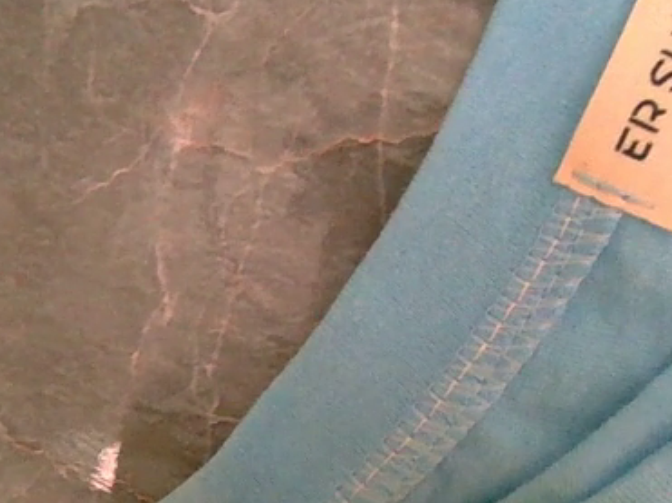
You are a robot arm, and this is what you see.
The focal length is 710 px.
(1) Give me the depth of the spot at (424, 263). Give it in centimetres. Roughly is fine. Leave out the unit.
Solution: 9
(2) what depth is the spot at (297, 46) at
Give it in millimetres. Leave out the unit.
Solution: 88
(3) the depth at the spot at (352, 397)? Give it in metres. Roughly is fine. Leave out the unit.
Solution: 0.09
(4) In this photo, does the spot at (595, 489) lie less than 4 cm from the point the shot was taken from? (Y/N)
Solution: N
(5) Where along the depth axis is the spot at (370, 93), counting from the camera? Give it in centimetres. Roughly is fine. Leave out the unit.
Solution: 9
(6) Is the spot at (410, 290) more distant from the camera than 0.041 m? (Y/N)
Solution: Y
